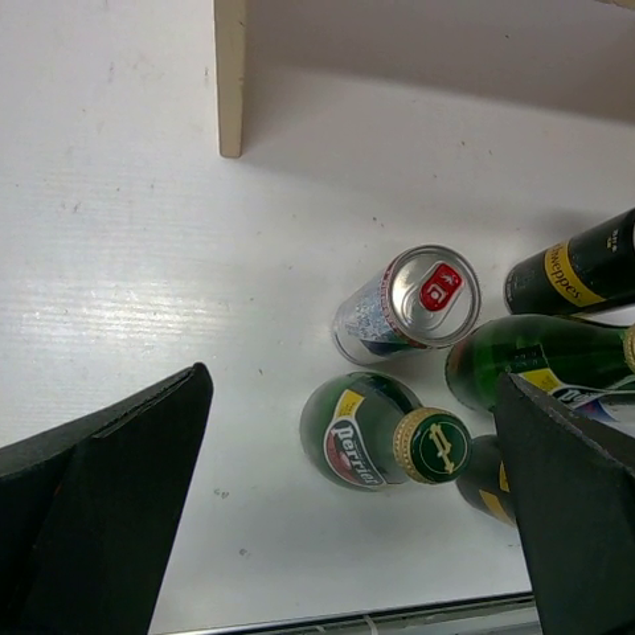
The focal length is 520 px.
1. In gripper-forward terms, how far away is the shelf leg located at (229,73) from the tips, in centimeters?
About 19.3 centimeters
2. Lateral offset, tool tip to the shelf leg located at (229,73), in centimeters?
7.2 centimeters to the left
